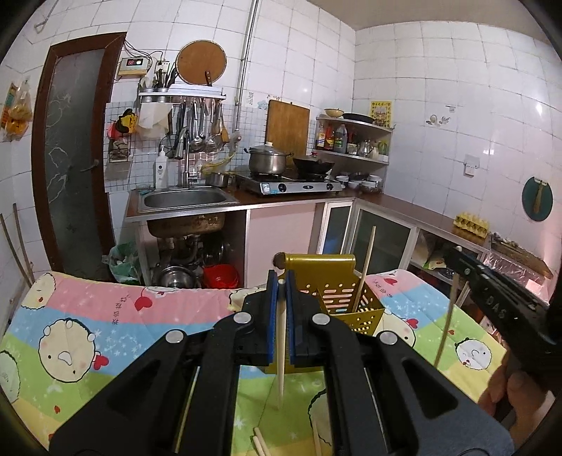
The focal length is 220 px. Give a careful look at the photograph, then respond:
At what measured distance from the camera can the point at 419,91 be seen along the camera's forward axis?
56.48 inches

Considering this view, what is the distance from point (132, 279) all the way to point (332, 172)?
6.442 feet

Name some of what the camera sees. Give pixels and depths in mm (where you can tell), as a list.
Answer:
- colourful cartoon cloth (88,333)
- sink (186,200): 1063 mm
- pale wooden chopstick (280,351)
- yellow perforated utensil basket (344,302): 322 mm

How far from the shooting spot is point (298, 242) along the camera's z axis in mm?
1503

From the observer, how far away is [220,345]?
0.063 metres

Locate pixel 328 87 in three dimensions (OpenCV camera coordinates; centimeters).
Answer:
(48.1, -136.6, 182.8)

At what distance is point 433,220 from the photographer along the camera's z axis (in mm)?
1277

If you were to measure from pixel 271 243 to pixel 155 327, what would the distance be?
1067mm

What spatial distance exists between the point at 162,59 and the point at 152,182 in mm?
864

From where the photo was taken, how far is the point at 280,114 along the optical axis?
1625 mm

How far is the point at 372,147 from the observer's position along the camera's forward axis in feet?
5.911

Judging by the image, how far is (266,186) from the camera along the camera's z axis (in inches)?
47.73

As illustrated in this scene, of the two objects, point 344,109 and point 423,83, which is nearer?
point 423,83

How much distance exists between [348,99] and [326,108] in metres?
0.380

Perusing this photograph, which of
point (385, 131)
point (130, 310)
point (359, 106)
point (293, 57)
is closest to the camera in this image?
point (130, 310)

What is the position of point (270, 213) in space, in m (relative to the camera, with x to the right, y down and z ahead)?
(-0.061, -0.059, 1.258)

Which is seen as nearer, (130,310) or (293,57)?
(130,310)

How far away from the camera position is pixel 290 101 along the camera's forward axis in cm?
165.3
